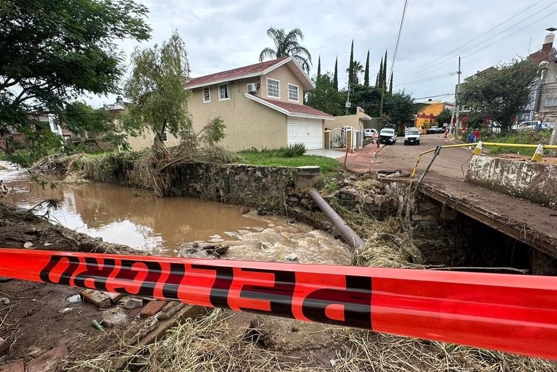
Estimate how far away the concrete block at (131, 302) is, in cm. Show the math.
Edge pixels: (123, 304), (143, 304)
Real span: about 21.3 cm
Span in the image = 143 - 123 = 20 px
Focal length: about 260 px
Distance = focal length * real span / span in the image = 260 * 21.3 / 20 = 276.9 cm
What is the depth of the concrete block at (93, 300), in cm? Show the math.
Edge pixels: (80, 290), (111, 306)
Real span: about 37.0 cm
Span in the image = sqrt((111 - 80)^2 + (306 - 290)^2) = 35 px
Distance = focal length * real span / span in the image = 260 * 37.0 / 35 = 274.9 cm
